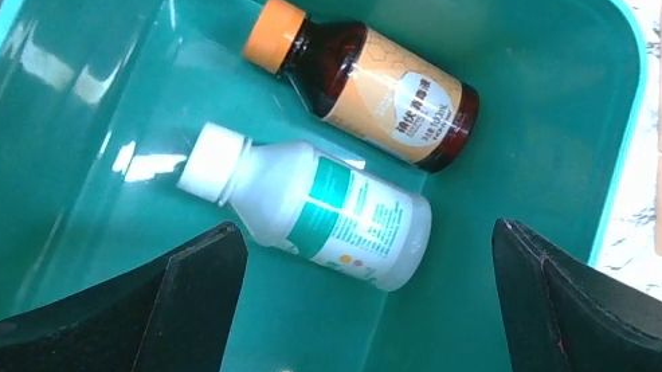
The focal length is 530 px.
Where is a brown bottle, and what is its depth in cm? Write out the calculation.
Location: (359, 82)
Edges: (257, 21), (465, 143)
Span in pixels = √((465 - 257)² + (143 - 21)²) = 241 px
Physical span ≈ 9.8 cm
Depth = focal length · physical span / span in pixels = 530 · 9.8 / 241 = 21.6 cm
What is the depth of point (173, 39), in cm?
22.4
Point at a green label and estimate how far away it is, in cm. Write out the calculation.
Location: (321, 214)
Edges: (302, 254), (338, 164)
Span in pixels = √((338 - 302)² + (254 - 164)²) = 97 px
Physical span ≈ 3.8 cm
Depth = focal length · physical span / span in pixels = 530 · 3.8 / 97 = 20.8 cm
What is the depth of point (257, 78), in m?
0.234
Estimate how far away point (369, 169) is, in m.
0.249
